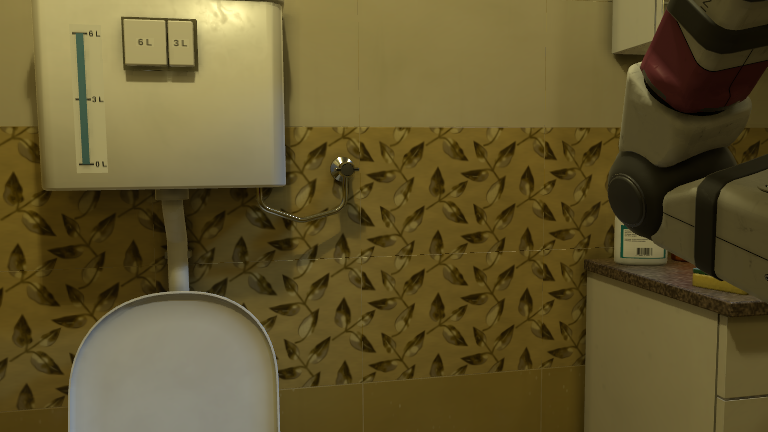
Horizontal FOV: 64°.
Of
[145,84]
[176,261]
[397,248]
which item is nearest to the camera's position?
[145,84]

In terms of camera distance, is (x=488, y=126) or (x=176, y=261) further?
(x=488, y=126)

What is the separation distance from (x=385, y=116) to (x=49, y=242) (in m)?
0.702

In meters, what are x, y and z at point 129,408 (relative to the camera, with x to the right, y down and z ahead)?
(-0.469, 0.355, 1.122)

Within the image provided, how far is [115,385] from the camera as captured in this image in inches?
44.18

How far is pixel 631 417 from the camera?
1.238m

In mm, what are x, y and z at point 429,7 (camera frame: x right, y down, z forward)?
(95, -435, 1273)

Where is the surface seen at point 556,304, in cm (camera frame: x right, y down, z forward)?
(39.2, 20.1, 138.6)

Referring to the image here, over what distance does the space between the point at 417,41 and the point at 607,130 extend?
47.8 cm

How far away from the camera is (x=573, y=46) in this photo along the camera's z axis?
4.404 ft

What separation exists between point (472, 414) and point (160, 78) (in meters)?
0.954

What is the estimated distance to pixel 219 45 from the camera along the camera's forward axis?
3.522 feet

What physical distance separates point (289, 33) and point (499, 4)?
45.2 cm

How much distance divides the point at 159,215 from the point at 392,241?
0.474 m

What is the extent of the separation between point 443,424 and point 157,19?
1.006m

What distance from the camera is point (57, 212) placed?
1166 mm

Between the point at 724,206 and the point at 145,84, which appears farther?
the point at 145,84

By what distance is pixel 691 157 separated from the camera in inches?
16.09

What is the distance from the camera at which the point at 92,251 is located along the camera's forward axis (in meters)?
1.184

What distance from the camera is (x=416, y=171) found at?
129.7 cm

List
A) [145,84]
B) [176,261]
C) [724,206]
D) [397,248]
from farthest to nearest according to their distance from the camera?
[397,248]
[176,261]
[145,84]
[724,206]

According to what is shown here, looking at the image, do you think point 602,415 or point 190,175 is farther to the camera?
point 602,415

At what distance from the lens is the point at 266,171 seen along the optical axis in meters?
1.107
